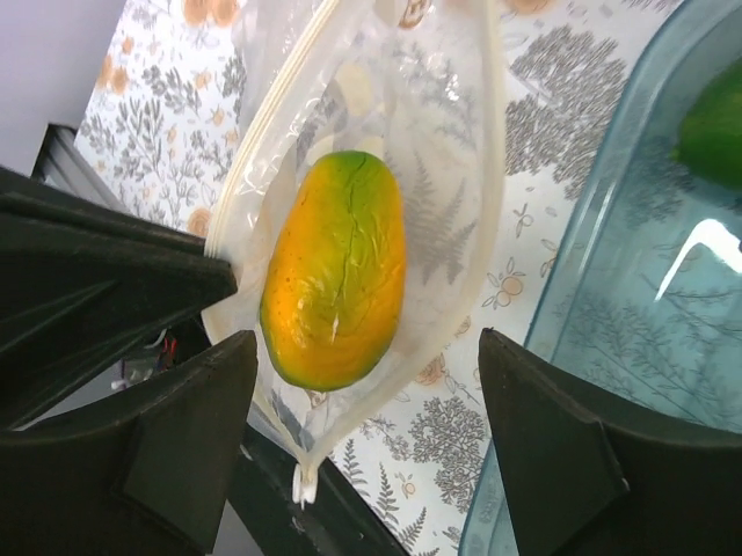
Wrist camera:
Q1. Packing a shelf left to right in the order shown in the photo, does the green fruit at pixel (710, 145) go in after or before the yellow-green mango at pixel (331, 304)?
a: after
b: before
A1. a

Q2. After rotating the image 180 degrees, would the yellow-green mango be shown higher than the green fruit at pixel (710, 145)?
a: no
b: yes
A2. b

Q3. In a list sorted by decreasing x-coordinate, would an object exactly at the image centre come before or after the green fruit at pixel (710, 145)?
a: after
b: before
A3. a

